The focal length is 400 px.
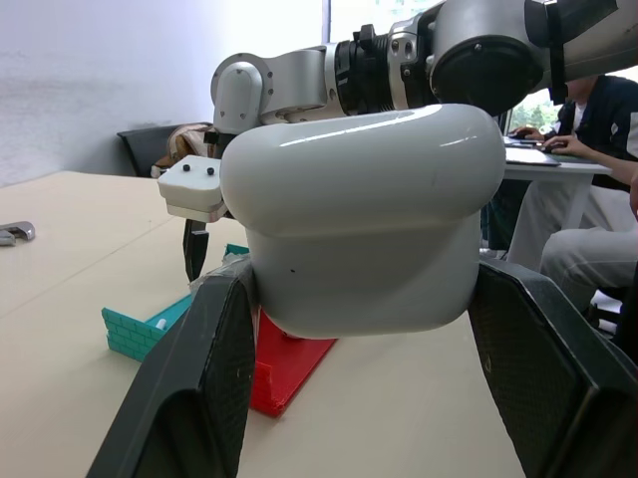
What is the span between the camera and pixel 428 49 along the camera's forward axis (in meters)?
0.284

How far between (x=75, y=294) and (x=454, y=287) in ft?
1.341

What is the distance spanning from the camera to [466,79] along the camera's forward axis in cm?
25.8

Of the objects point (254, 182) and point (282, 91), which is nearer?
point (254, 182)

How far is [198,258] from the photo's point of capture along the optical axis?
0.366 m

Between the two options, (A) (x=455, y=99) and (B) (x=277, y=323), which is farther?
(A) (x=455, y=99)

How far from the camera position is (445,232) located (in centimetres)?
8.0

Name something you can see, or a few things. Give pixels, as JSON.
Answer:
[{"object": "seated person", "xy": [602, 208]}]

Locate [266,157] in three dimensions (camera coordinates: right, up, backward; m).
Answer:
(-0.009, 0.016, -0.074)

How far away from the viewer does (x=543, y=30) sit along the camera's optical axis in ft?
0.814

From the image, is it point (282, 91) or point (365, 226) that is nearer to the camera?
point (365, 226)

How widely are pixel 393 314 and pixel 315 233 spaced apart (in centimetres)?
2.6

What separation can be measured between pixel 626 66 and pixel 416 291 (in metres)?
0.280

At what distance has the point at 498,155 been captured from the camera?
0.073 meters

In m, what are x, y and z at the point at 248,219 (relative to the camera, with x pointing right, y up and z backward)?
(-0.014, 0.004, -0.080)

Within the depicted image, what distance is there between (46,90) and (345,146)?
1.043m

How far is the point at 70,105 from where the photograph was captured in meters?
0.920

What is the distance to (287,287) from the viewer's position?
0.089m
